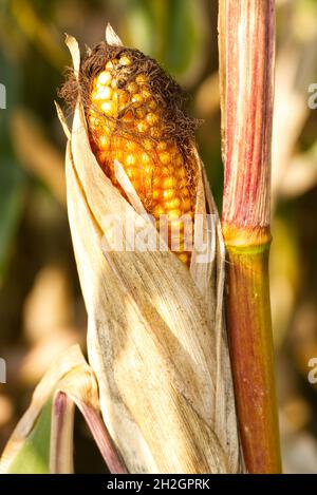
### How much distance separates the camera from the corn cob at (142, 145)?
42.9 centimetres

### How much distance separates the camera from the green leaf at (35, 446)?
47.5 centimetres

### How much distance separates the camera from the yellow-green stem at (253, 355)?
43.9 centimetres

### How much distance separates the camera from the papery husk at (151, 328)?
44.6 centimetres

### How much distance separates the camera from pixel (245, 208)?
42.8 centimetres

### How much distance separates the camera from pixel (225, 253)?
44.1 centimetres

